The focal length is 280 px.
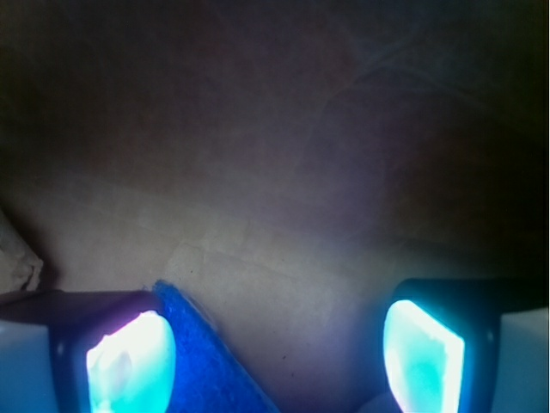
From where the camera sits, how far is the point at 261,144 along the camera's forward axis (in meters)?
0.073

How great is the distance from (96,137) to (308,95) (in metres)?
0.062

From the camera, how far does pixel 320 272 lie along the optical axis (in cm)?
8.1

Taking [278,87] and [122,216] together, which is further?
[122,216]

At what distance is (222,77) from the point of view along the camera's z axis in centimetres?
6.3

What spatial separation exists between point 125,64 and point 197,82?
1.7 centimetres

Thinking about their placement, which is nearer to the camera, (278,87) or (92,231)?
(278,87)

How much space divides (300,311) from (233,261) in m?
0.023

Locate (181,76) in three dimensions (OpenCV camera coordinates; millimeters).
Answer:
(-18, -31, 64)

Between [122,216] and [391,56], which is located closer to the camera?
[391,56]

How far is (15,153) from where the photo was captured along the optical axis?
8.5cm

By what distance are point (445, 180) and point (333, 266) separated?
0.037 meters

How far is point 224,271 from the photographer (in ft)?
0.266

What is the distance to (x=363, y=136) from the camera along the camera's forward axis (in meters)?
0.066

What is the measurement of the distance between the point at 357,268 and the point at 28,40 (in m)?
0.103

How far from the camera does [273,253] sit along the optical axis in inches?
3.25

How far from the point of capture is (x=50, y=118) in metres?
0.079

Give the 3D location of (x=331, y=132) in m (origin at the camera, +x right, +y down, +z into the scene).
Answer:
(0.017, -0.018, 0.067)

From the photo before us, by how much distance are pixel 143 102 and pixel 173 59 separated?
0.016 meters

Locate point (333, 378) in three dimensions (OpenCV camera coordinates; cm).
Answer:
(1.9, 4.5, 7.4)

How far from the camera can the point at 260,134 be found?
7.2cm
